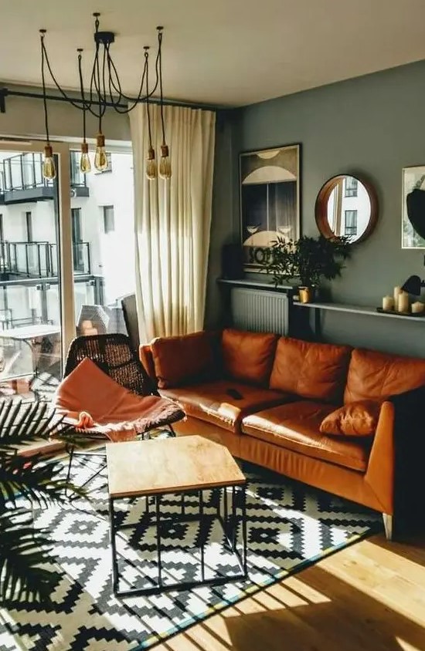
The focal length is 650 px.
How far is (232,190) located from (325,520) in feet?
9.69

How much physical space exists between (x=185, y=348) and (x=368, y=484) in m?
1.89

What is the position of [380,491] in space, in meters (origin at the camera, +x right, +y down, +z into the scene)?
(0.86, 0.85, 3.32)

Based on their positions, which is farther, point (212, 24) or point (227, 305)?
point (227, 305)

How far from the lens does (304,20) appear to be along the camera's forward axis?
309 cm

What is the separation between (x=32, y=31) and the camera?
317 cm

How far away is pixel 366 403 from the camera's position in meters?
3.45

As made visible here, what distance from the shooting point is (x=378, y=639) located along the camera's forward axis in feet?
8.48

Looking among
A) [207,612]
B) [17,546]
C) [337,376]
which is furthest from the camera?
[337,376]

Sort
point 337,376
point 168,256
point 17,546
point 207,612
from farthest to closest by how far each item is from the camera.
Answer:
point 168,256, point 337,376, point 207,612, point 17,546

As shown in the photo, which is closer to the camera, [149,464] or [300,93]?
[149,464]

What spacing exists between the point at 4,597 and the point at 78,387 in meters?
3.07

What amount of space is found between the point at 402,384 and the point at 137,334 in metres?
2.21

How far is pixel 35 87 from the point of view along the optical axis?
4398 millimetres

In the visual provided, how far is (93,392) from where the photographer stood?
427cm

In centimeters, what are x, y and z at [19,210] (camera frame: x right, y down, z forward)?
(-136, -81, 457)

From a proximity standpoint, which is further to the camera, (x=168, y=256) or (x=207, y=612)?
(x=168, y=256)

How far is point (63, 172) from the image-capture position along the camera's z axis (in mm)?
4711

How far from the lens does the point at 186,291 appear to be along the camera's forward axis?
518 cm

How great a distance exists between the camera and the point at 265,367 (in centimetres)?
473

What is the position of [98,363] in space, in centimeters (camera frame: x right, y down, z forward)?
(-79, 26, 449)

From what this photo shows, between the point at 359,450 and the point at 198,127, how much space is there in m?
2.89

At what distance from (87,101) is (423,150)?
91.6 inches
